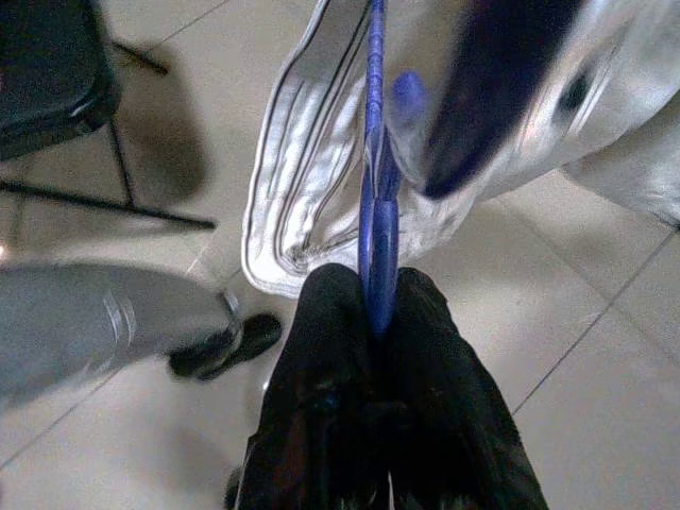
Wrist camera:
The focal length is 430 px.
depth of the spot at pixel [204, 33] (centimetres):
100.2
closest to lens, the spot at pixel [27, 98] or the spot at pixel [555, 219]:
spot at pixel [27, 98]
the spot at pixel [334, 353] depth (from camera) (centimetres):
6.3
